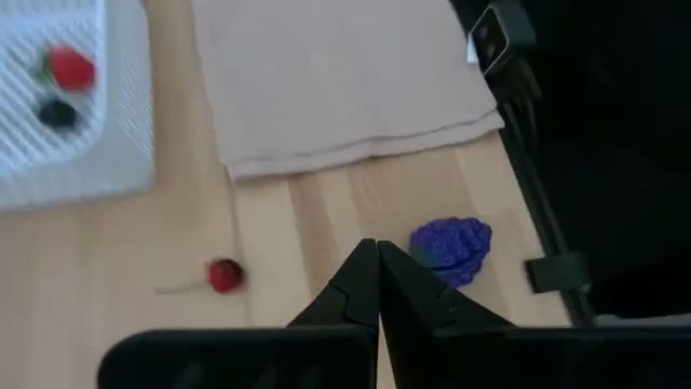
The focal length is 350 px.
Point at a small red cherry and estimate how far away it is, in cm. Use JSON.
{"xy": [227, 273], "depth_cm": 23.4}
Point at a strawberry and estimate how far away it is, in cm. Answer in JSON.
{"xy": [68, 68], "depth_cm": 25.6}
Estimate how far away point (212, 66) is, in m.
0.287
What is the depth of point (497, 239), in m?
0.266
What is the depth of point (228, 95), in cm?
28.0
